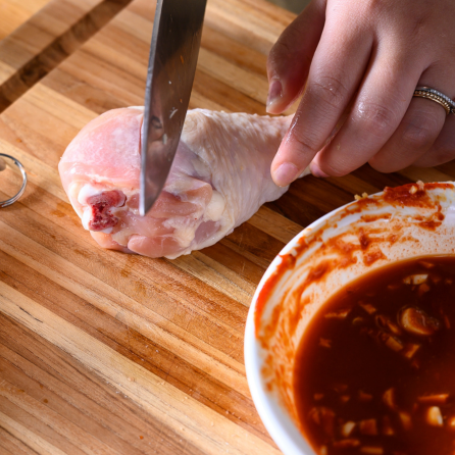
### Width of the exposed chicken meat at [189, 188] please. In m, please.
To grasp the exposed chicken meat at [189, 188], the gripper must open about 0.071 meters.

